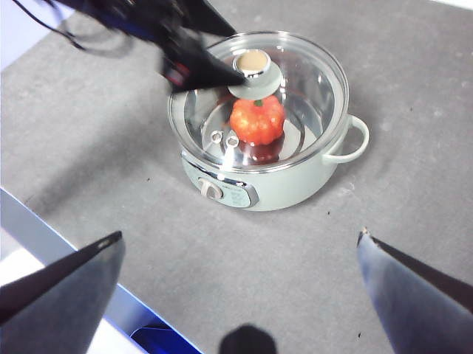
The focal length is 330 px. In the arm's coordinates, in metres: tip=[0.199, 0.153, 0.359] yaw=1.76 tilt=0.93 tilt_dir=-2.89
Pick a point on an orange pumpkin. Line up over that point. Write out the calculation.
Orange pumpkin: at (258, 120)
Spot straight below the gripper: (263, 337)
Offset right in the image ≈ 0.004 m
Offset up in the image ≈ 0.266 m
Image right, in the arm's axes = (cos(yaw), sin(yaw)) = (cos(1.76), sin(1.76)) = (-0.188, 0.982)
Image up, in the arm's axes = (-sin(yaw), cos(yaw)) = (-0.982, -0.188)
Move = offset right × image right + offset up × image up = 0.004 × (-0.188, 0.982) + 0.266 × (-0.982, -0.188) = (-0.262, -0.046) m
Target = tip + move = (0.199, 0.153) + (-0.262, -0.046) = (-0.063, 0.107) m
Length of the move = √((-0.262)² + (-0.046)²) = 0.266 m
Lined up to begin with (within 0.02 m)? 0.266 ≥ 0.02, so no
